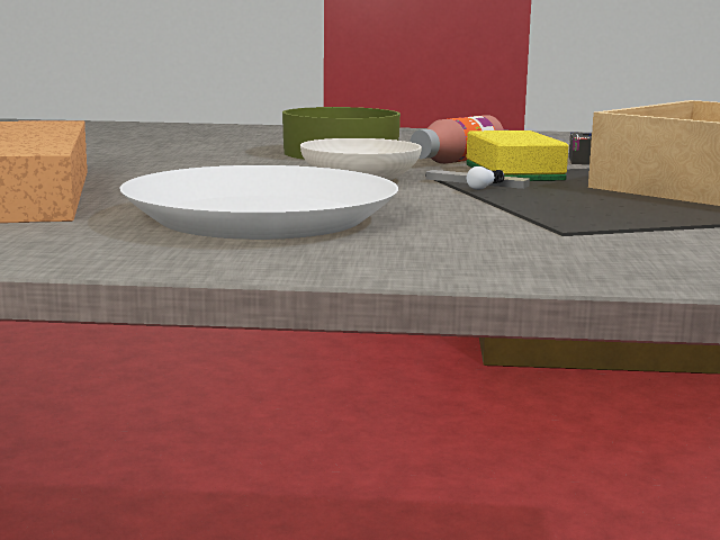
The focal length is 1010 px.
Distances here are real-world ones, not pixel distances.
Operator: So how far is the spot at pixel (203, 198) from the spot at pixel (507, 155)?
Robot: 29.5 centimeters.
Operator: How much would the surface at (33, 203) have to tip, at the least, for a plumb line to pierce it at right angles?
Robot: 90 deg.
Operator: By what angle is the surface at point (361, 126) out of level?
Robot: 89 deg.
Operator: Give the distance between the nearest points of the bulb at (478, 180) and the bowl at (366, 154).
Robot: 5.4 centimeters.
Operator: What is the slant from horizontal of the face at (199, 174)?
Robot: 46 deg.
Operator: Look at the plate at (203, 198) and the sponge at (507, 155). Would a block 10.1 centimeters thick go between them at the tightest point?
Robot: Yes.
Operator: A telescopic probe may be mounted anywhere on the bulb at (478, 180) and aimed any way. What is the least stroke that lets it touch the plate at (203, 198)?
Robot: 10.6 centimeters.
